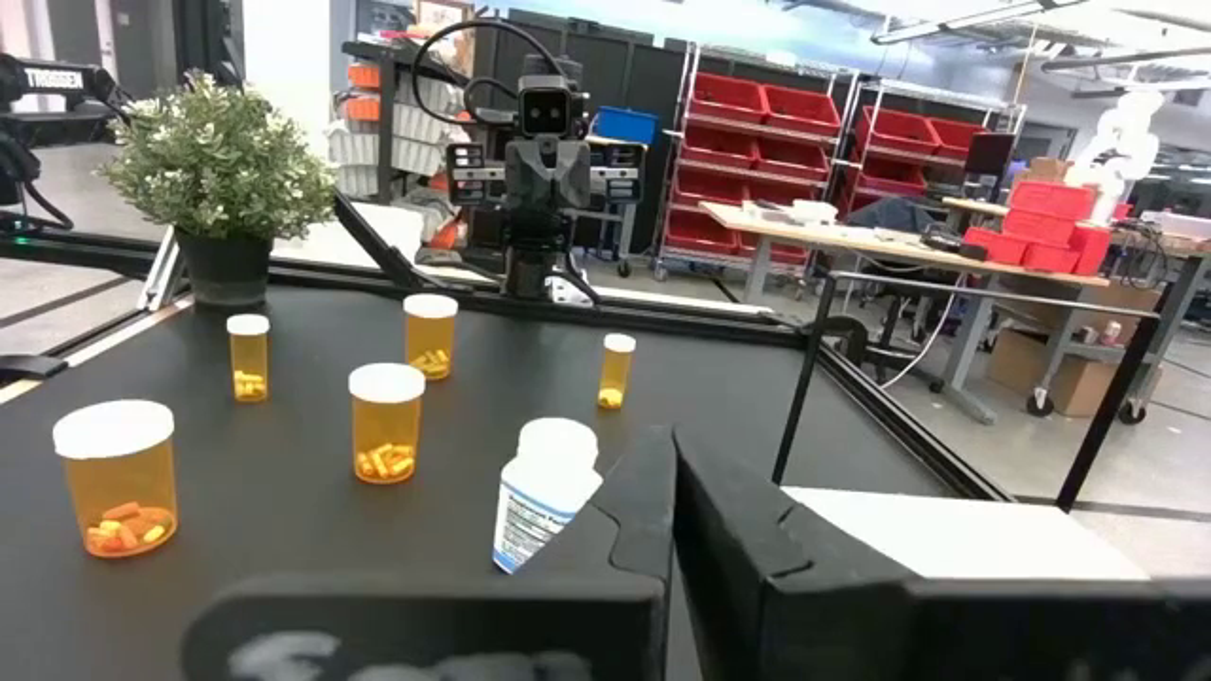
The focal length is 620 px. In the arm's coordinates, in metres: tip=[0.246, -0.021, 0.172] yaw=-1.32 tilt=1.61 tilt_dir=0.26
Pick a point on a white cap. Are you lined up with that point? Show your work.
White cap: pixel (110, 428)
Spot straight below the gripper: below the image
Error right in the image ≈ -0.235 m
Error up in the image ≈ 0.163 m
Image right, in the arm's axes = (cos(yaw), sin(yaw)) = (cos(-1.32), sin(-1.32)) = (0.248, -0.969)
Image up, in the arm's axes = (-sin(yaw), cos(yaw)) = (0.969, 0.248)
Move = error right · image right + error up · image up = -0.235 · (0.248, -0.969) + 0.163 · (0.969, 0.248) = (0.100, 0.268) m
Goal = tip + move = (0.246, -0.021) + (0.100, 0.268) = (0.346, 0.247) m
Length of the move = √(0.100² + 0.268²) = 0.286 m
Lined up (within 0.02 m)? 0.286 ≥ 0.02, so no
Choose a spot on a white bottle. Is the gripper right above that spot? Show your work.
White bottle: pixel (549, 475)
Spot straight below the gripper: below the image
Error right in the image ≈ -0.024 m
Error up in the image ≈ 0.171 m
Image right, in the arm's axes = (cos(yaw), sin(yaw)) = (cos(-1.32), sin(-1.32)) = (0.248, -0.969)
Image up, in the arm's axes = (-sin(yaw), cos(yaw)) = (0.969, 0.248)
Move = error right · image right + error up · image up = -0.024 · (0.248, -0.969) + 0.171 · (0.969, 0.248) = (0.160, 0.066) m
Goal = tip + move = (0.246, -0.021) + (0.160, 0.066) = (0.406, 0.045) m
Length of the move = √(0.160² + 0.066²) = 0.173 m
Lined up (within 0.02 m)? 0.173 ≥ 0.02, so no
